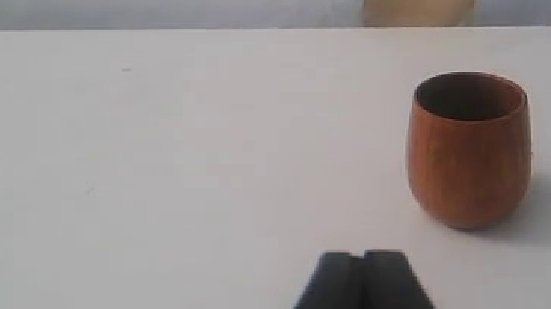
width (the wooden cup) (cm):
7.1
